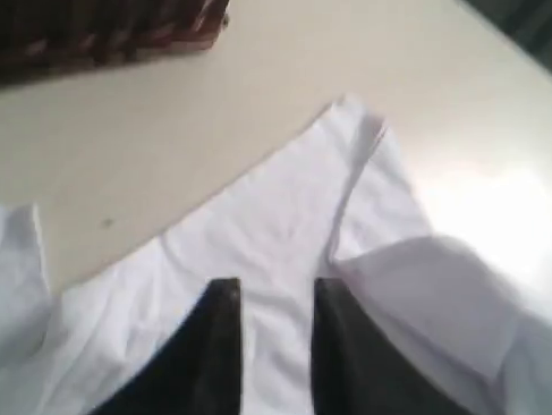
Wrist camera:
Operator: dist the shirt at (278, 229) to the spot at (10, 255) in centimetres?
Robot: 18.5 cm
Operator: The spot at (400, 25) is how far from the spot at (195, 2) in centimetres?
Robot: 35.7 cm
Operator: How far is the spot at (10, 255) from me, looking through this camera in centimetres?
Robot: 33.5 cm
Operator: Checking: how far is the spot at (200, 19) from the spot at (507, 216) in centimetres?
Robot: 35.3 cm
